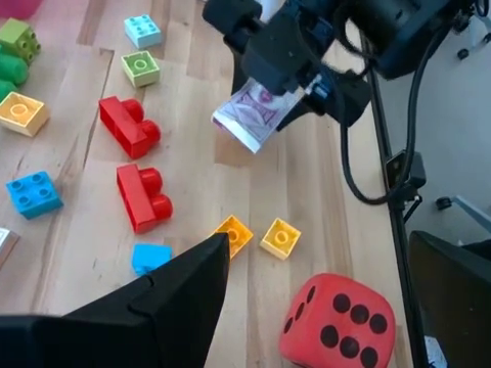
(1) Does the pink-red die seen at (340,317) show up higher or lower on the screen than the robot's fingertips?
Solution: In the shot, the pink-red die seen at (340,317) appears lower than the robot's fingertips.
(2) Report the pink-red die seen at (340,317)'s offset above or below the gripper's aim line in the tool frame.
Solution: It's 144 millimeters down in the gripper's frame.
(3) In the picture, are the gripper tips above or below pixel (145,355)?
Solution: In the picture, the gripper tips are above pixel (145,355).
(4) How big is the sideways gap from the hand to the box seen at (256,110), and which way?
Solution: Something like 51 millimeters to the left.
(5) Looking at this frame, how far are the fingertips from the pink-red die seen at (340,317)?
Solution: Close to 196 millimeters.
